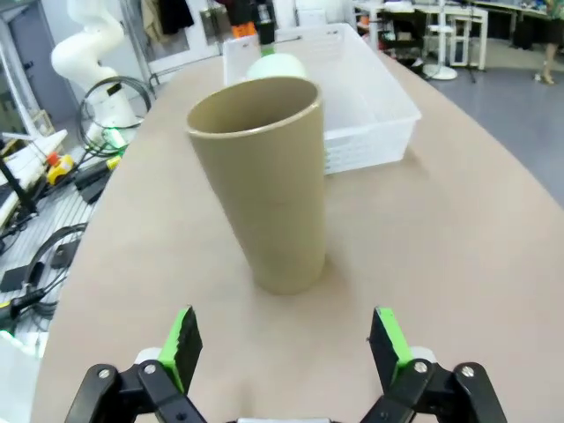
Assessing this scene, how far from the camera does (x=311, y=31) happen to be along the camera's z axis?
46.1 cm

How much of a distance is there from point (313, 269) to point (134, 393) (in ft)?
0.602

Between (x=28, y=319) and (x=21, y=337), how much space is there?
1.60 inches

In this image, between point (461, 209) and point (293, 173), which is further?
point (461, 209)

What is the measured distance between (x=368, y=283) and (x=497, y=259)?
12.6cm

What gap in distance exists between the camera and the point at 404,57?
257.7 centimetres

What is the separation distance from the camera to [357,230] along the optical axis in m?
0.304

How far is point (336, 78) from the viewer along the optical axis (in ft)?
1.770

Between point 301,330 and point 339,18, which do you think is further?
point 339,18

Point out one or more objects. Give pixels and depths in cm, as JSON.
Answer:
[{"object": "basket", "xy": [374, 109], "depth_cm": 42.6}, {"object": "brown cup", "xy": [269, 195], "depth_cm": 18.0}]

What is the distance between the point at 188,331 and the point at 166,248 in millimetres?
233

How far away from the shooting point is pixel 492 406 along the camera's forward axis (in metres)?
0.064

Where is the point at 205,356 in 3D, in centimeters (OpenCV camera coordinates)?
(-6.2, 10.6, 23.5)

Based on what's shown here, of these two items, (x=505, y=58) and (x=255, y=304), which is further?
(x=505, y=58)

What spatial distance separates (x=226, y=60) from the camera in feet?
1.384

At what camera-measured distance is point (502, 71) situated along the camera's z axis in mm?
2647

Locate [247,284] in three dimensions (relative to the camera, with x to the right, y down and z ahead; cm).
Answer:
(-3.3, 5.4, 28.1)

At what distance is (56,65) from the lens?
2.064 ft
